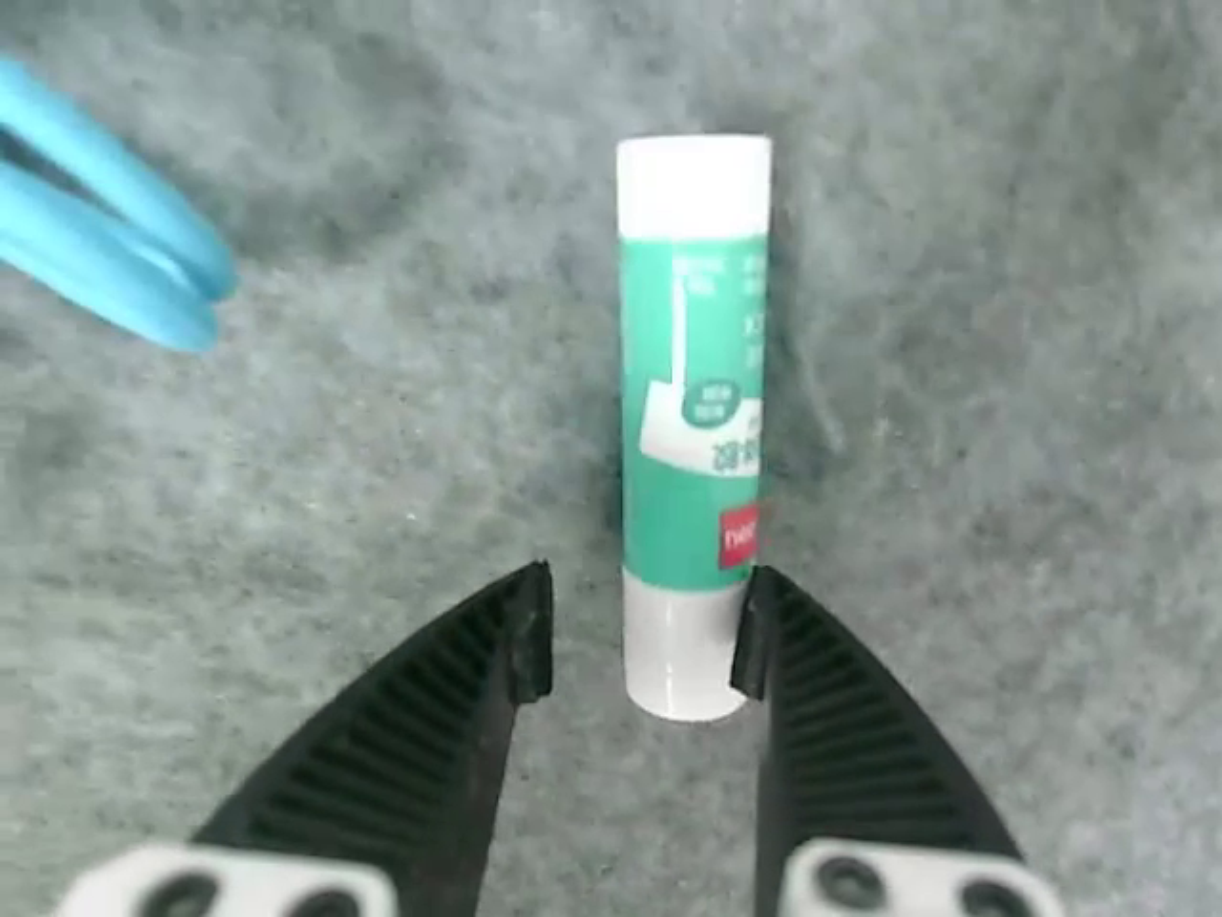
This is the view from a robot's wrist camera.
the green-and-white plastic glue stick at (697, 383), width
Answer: 0.021 m
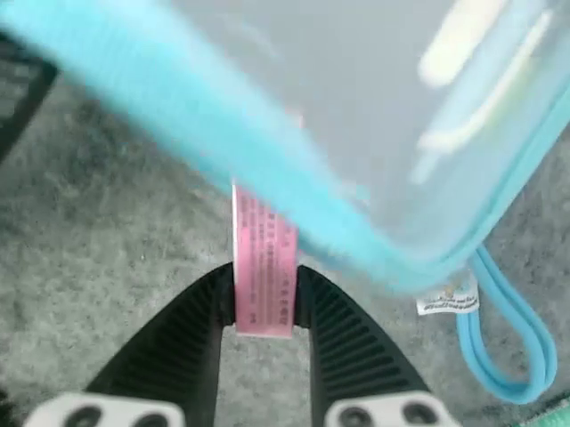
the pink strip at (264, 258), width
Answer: 0.019 m
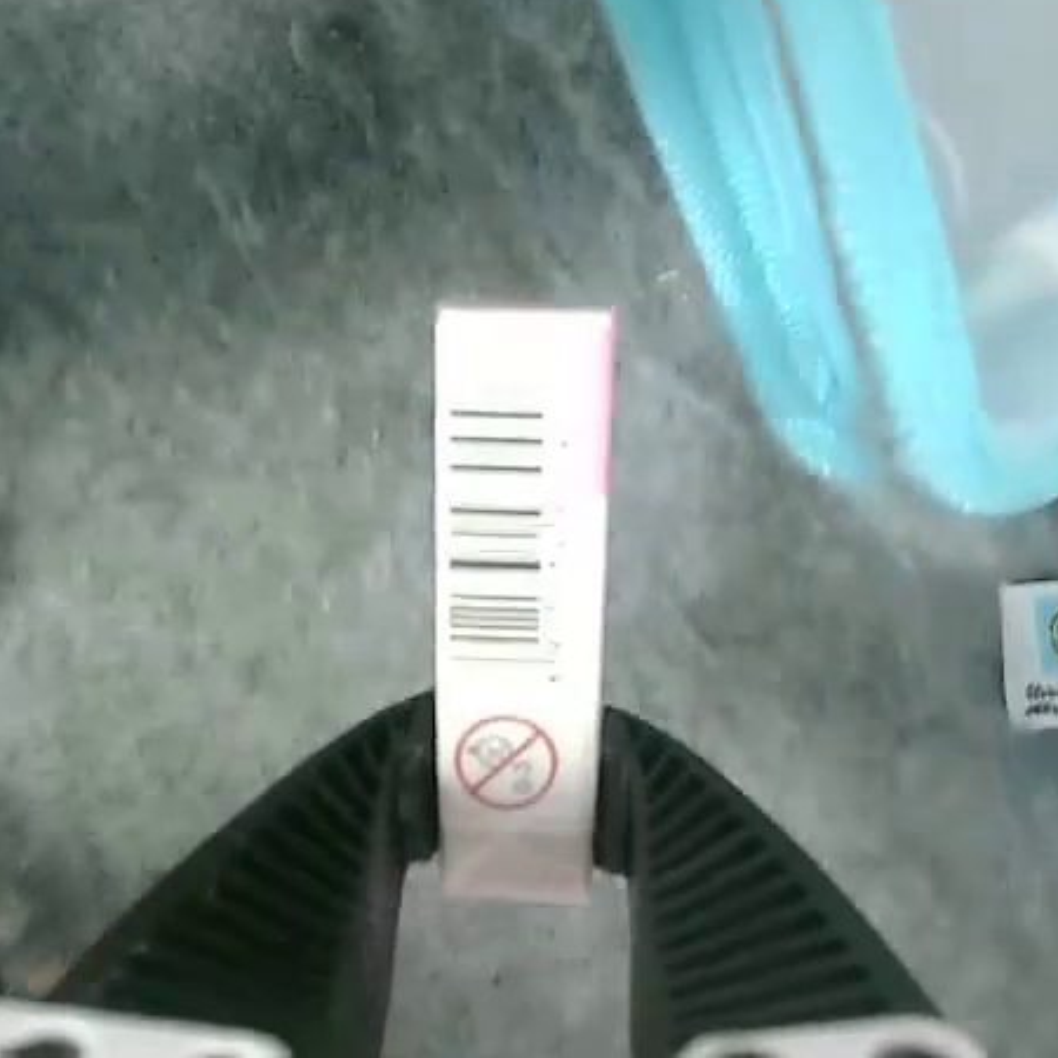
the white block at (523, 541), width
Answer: 0.017 m
